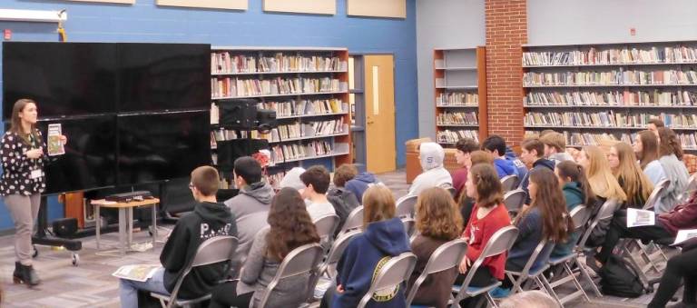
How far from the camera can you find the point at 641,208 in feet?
23.1

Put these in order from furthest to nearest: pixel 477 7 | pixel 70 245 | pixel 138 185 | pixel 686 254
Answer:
1. pixel 477 7
2. pixel 138 185
3. pixel 70 245
4. pixel 686 254

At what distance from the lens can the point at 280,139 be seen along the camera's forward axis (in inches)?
522

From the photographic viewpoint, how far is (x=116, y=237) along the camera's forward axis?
10227 millimetres

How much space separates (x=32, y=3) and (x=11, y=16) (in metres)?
0.44

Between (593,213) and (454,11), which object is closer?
(593,213)

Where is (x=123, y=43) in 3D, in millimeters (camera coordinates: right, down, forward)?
(-2511, -1238, 9922)

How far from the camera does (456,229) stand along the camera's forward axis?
4977mm

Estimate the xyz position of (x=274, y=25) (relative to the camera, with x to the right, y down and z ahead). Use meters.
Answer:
(-1.12, -1.94, 13.47)

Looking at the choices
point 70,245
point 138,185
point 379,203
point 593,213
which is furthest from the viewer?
point 138,185

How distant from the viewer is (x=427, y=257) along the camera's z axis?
16.4 ft

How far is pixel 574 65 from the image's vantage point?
46.7 feet

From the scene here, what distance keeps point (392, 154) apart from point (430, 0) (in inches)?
115

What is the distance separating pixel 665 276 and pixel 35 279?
17.1 feet

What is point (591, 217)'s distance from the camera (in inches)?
262

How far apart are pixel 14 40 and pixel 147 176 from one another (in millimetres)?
2124

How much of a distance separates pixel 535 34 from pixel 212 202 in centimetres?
1046

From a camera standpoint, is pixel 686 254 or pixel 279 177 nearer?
pixel 686 254

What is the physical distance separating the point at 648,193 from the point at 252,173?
320 cm

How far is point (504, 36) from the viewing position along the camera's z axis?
1502cm

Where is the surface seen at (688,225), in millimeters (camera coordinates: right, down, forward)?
(2347, 495, 6129)

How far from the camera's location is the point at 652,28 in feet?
45.2

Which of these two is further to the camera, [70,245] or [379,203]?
[70,245]
